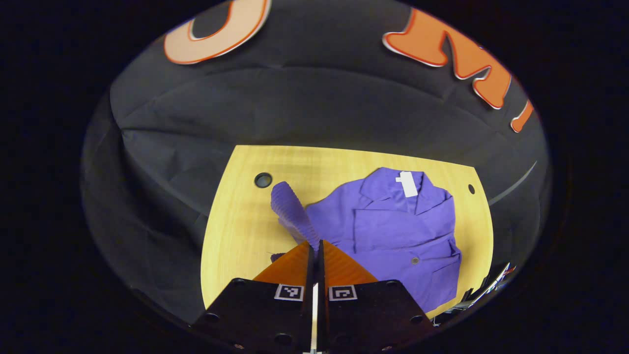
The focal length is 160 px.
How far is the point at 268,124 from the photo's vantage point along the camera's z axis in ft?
1.34

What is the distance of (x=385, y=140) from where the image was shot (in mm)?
441

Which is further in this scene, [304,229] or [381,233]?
[381,233]

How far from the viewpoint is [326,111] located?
13.79 inches

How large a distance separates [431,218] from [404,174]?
0.629 ft

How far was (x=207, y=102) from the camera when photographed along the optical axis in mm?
292

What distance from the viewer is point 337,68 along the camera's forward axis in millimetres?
221

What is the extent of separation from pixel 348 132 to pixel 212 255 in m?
0.55

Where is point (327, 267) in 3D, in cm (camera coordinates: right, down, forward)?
(0.9, 6.5, 9.0)

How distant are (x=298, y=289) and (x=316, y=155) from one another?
0.49 meters

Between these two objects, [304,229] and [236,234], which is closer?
[304,229]

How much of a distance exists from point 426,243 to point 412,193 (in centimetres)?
18.6

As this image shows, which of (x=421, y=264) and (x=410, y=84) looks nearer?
(x=410, y=84)

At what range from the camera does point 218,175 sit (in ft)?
1.99

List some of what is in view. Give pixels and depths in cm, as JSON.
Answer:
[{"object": "purple buttoned garment", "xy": [393, 236], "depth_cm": 35.5}, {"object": "wooden table", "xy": [236, 231], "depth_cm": 36.9}, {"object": "white tag", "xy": [406, 183], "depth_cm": 45.0}]

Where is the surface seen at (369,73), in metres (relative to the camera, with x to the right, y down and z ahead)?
(0.110, -0.239, 0.221)

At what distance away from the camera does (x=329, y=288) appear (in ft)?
0.20

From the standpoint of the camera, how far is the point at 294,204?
0.568 ft
